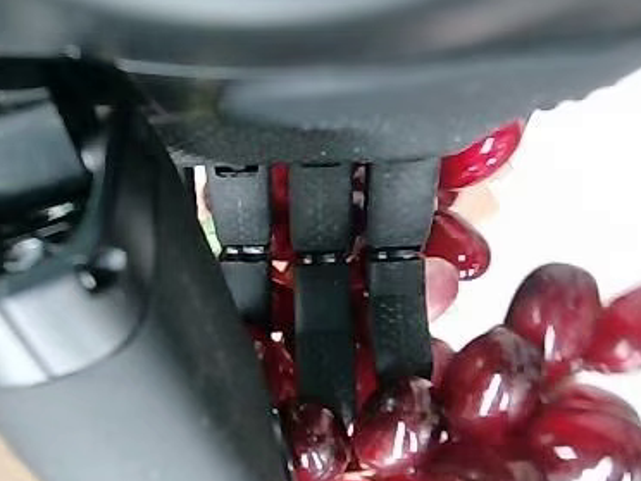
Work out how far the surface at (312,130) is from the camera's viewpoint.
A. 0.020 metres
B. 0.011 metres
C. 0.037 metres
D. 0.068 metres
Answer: D. 0.068 metres
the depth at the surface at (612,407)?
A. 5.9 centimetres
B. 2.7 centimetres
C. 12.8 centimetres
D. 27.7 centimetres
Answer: C. 12.8 centimetres
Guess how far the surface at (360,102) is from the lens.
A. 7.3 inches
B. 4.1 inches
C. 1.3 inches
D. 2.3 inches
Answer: D. 2.3 inches
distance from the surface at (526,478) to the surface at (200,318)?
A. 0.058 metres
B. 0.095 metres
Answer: B. 0.095 metres
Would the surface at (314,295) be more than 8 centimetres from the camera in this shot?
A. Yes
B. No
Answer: A. Yes
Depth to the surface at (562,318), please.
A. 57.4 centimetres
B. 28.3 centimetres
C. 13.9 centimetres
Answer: C. 13.9 centimetres
